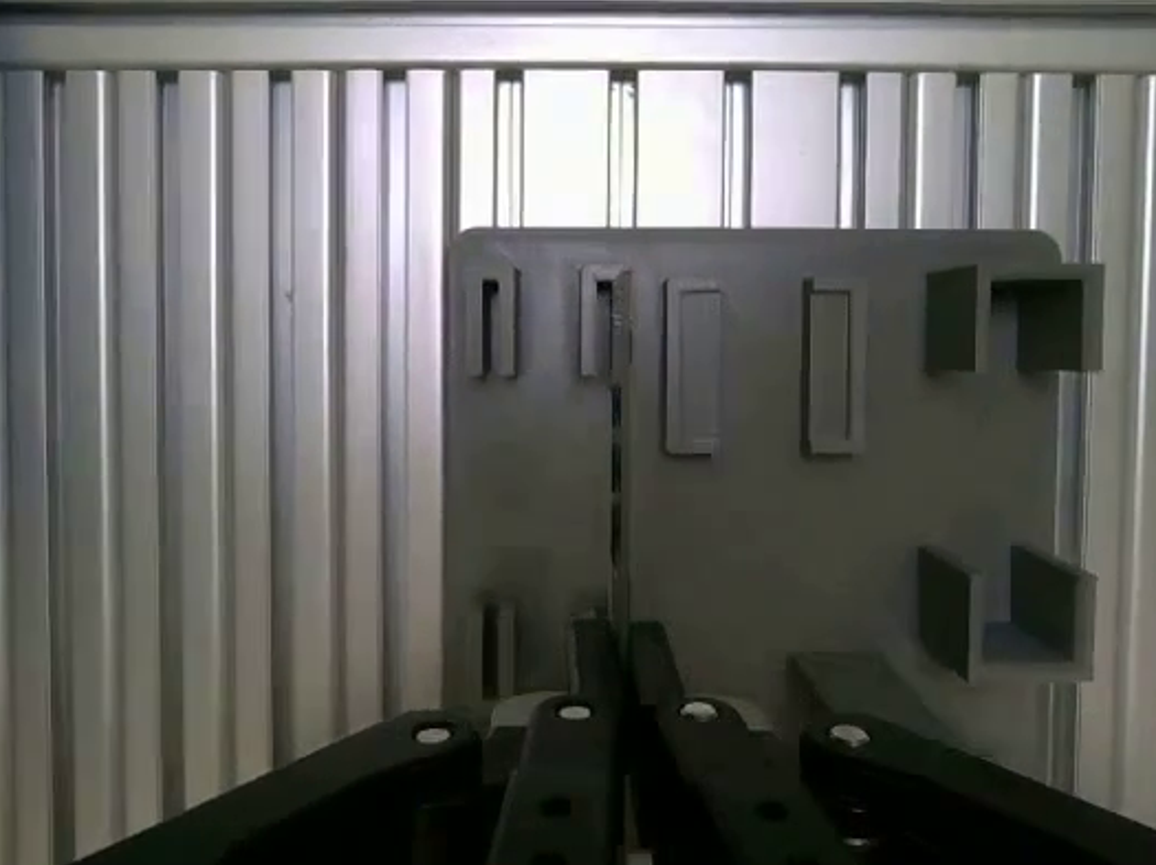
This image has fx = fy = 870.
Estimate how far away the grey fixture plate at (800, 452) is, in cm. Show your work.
Physical span ≈ 20.8 cm
Opposite edges: (448, 485), (1053, 503)
Span in the image = sqrt((1053 - 448)^2 + (503 - 485)^2) = 605 px
Distance from the camera = focal length * physical span / span in the image = 870 * 20.8 / 605 = 29.9 cm
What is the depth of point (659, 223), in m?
0.300
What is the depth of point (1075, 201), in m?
0.303
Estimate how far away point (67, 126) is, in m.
0.302
